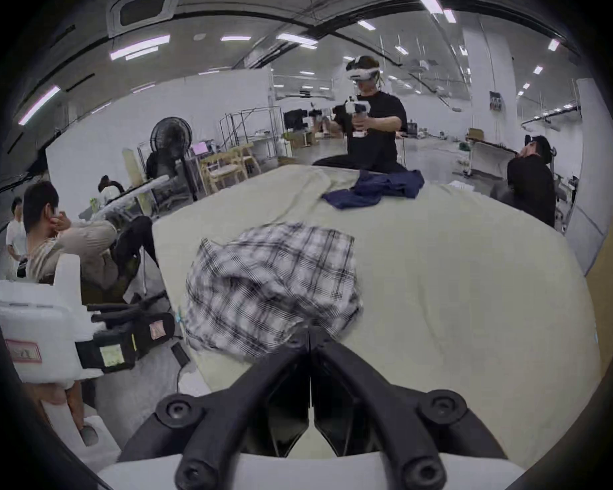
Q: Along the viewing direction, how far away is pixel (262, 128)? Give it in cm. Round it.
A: I'd estimate 436 cm.
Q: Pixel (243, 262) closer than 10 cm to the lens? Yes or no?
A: no
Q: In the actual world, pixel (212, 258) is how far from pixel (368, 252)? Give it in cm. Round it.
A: Approximately 34 cm.
